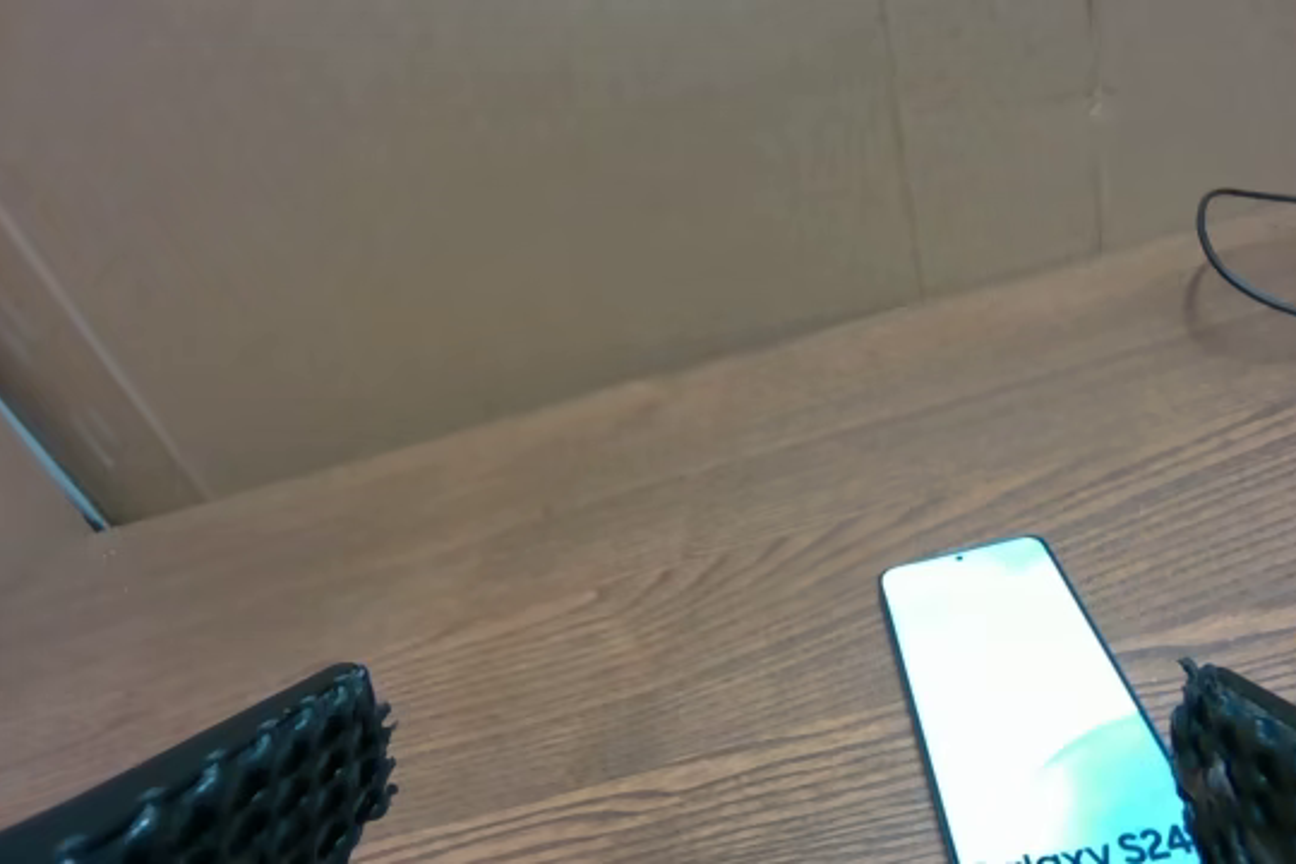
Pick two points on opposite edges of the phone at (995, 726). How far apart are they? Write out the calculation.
Physical size ≈ 7.4 cm
Endpoints: (921, 746), (1130, 692)
Apparent size = √((1130 - 921)² + (746 - 692)²) = 216 px
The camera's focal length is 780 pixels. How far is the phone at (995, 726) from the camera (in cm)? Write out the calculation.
Depth = focal length × physical size / apparent size = 780 × 7.4 / 216 = 26.7 cm
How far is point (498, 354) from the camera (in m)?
0.638
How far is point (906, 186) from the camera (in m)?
0.588
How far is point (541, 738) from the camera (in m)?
0.329
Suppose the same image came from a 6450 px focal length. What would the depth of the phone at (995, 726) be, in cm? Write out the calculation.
Depth = focal length × physical size / apparent size = 6450 × 7.4 / 216 = 221.0 cm
